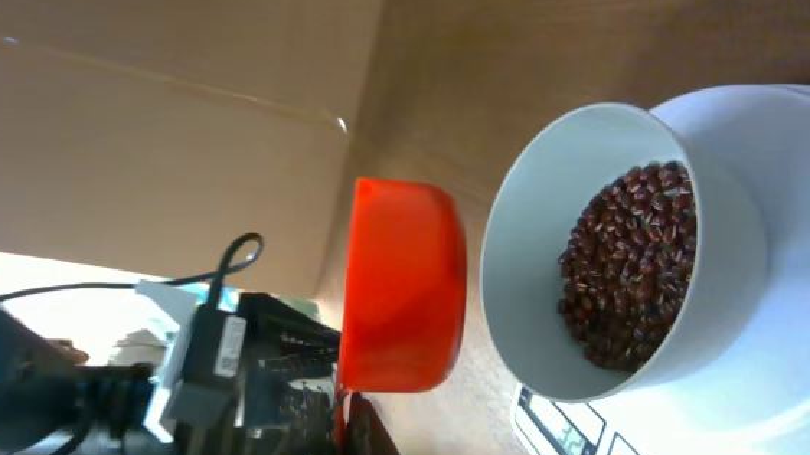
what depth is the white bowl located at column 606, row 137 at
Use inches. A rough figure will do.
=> Around 8 inches.
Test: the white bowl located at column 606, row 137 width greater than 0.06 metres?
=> Yes.
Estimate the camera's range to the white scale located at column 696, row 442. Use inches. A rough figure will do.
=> Depth: 7 inches.
